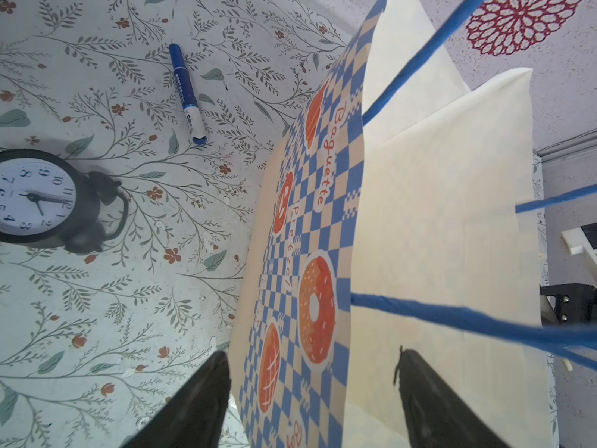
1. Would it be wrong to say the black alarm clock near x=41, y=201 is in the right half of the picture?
yes
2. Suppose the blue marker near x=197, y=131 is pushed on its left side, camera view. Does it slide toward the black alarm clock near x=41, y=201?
no
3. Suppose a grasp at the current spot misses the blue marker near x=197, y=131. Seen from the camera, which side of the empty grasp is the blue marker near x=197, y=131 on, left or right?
left
